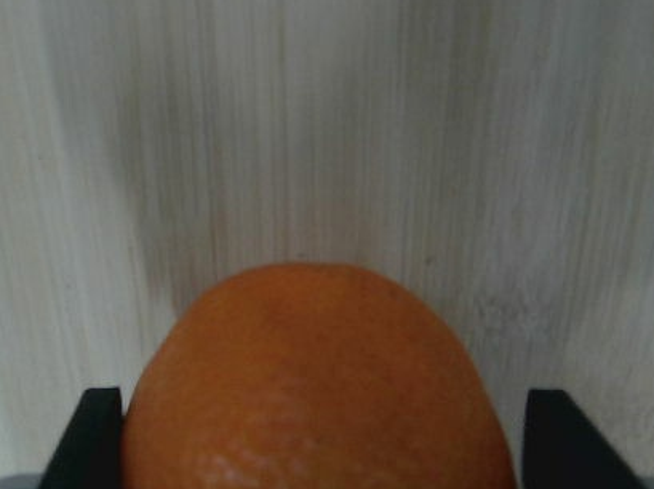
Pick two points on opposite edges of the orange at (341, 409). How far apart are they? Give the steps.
True size ≈ 6.1 cm
Edge pixels: (128, 409), (491, 409)
Size in pixels = 491 - 128 = 363 px
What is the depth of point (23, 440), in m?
0.185
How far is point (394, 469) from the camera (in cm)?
10.5
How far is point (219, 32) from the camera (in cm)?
13.6
